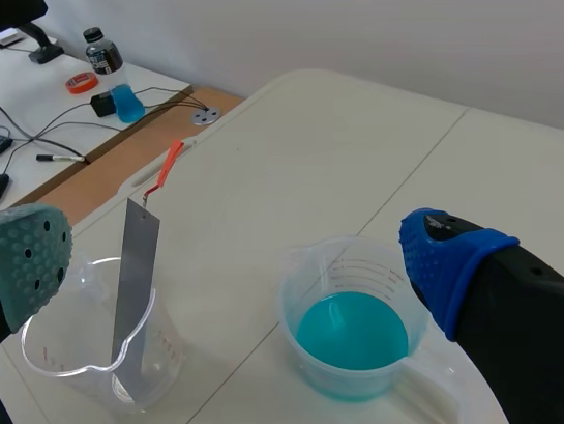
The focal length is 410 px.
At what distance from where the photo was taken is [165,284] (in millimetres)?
383

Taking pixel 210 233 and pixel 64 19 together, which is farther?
pixel 64 19

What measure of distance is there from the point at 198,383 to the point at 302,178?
0.774 ft

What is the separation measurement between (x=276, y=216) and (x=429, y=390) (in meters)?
0.212

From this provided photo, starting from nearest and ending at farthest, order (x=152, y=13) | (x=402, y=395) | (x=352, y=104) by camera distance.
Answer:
1. (x=402, y=395)
2. (x=352, y=104)
3. (x=152, y=13)

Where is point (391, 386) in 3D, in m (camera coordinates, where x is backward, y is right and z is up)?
(-0.282, 0.076, -0.121)

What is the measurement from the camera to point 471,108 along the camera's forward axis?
1.582 feet

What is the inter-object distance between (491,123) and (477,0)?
19.7cm

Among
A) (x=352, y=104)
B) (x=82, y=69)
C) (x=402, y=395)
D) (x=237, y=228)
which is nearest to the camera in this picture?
(x=402, y=395)

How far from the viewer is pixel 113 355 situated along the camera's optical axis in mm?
316

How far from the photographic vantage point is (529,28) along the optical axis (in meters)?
0.516

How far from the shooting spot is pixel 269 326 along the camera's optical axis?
33.6 cm

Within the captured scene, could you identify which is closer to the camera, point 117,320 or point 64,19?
point 117,320

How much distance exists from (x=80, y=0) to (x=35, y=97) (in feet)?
1.109

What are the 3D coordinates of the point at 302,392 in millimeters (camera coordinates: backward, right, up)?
(-295, 15, -132)

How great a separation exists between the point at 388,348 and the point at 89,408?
23.4 centimetres

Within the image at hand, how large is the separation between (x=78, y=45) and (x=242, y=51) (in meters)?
0.899

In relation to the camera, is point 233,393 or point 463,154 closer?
point 233,393

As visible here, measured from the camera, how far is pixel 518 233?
0.356 metres

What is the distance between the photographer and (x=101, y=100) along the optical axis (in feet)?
3.322

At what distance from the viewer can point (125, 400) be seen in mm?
287

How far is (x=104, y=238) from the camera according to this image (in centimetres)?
43.5

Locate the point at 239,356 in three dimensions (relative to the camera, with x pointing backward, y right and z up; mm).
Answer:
(-322, -34, -115)
